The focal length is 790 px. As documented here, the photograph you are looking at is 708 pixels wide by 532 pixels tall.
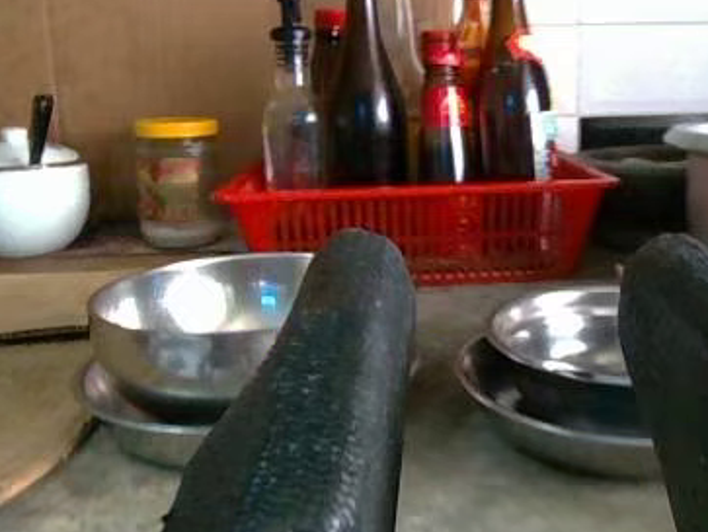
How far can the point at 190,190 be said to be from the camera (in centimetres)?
72.8

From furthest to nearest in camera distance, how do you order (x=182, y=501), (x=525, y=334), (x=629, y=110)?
(x=629, y=110) > (x=525, y=334) > (x=182, y=501)

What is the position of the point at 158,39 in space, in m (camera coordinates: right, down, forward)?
(-0.187, -0.220, 0.775)

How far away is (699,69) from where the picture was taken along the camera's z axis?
0.779 m

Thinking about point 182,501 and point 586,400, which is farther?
point 586,400

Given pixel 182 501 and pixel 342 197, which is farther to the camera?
pixel 342 197

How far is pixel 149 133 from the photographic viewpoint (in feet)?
2.342

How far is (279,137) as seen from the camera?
61.7 cm

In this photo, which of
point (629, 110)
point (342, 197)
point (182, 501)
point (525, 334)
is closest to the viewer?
point (182, 501)

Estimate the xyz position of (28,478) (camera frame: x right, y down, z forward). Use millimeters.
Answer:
(-130, 84, 345)

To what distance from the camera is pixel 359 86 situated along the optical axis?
0.622 m

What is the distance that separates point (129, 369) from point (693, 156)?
39.0 centimetres

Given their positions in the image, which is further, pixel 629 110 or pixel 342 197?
pixel 629 110

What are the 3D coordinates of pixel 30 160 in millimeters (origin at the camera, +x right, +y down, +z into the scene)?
(-272, -91, 701)

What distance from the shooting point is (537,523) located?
30.5 centimetres

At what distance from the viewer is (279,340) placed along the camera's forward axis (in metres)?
0.076

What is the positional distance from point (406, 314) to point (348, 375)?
20 mm

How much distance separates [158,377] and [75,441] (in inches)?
2.49

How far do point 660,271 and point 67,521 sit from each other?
0.976 ft

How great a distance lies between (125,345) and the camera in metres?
0.352

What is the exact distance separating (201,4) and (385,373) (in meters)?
0.754

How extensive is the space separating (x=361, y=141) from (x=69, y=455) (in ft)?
1.084

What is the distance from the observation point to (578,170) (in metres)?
0.636
